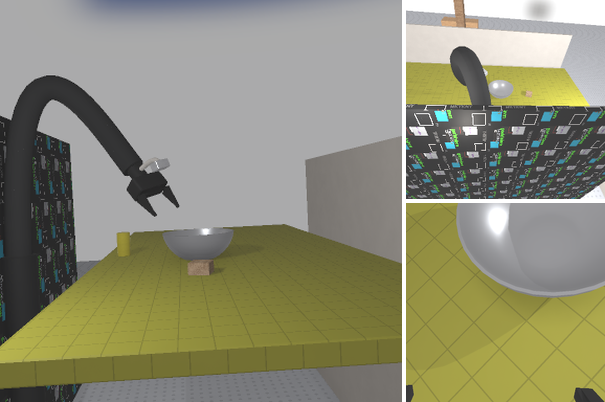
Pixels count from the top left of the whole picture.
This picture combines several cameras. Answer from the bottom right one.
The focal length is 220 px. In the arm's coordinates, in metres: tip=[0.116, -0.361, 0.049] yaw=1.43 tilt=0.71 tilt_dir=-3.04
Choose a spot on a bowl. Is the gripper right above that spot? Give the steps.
Bowl: pixel (558, 243)
Spot straight below the gripper: (514, 380)
Gap right in the image ≈ 0.053 m
Gap up in the image ≈ 0.148 m
Image right, in the arm's axes = (cos(yaw), sin(yaw)) = (cos(1.43), sin(1.43)) = (0.140, 0.990)
Image up, in the arm's axes = (-sin(yaw), cos(yaw)) = (-0.990, 0.140)
Move = gap right × image right + gap up × image up = 0.053 × (0.140, 0.990) + 0.148 × (-0.990, 0.140) = (-0.139, 0.073) m
Target = tip + move = (0.116, -0.361) + (-0.139, 0.073) = (-0.023, -0.288) m
Distance to move = √((-0.139)² + 0.073²) = 0.157 m
Lined up (within 0.02 m)? 0.157 ≥ 0.02, so no
